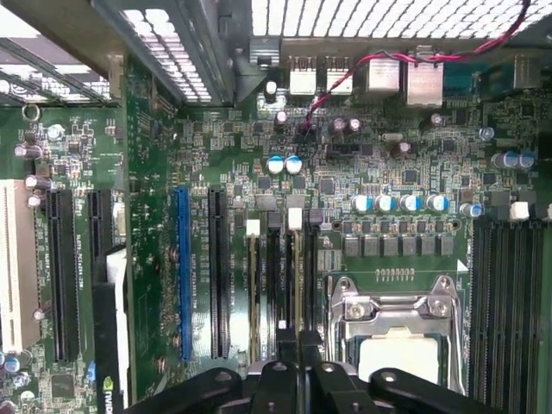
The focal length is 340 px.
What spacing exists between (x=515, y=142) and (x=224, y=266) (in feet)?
0.57

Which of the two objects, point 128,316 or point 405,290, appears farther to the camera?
point 405,290

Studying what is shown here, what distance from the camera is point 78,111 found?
177mm

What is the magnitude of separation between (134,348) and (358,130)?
0.14 m

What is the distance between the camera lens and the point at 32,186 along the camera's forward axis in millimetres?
167

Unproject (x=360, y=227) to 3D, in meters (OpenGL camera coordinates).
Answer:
(0.046, -0.008, -0.185)

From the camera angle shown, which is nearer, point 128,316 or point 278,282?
point 128,316

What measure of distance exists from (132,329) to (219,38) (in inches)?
4.16

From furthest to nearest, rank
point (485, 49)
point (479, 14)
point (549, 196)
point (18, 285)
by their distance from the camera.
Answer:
point (549, 196)
point (18, 285)
point (479, 14)
point (485, 49)

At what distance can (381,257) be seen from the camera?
18.7 cm

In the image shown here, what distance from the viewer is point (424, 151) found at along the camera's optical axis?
18.5 cm

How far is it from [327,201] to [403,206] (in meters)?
0.04

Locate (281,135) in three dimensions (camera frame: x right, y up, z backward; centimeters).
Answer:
(0.4, 4.0, -18.2)

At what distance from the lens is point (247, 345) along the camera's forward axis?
18.7 cm

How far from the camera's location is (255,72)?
0.17m

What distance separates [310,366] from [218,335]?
0.08 meters

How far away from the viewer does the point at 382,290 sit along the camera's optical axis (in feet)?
0.62

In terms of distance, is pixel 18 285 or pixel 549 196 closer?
pixel 18 285

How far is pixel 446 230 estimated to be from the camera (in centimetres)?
18.8

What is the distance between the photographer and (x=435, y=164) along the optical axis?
186mm

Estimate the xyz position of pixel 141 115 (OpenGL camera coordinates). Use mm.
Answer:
(-47, 35, -121)

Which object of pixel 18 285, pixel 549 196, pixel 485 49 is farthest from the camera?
pixel 549 196

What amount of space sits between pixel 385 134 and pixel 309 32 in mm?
69
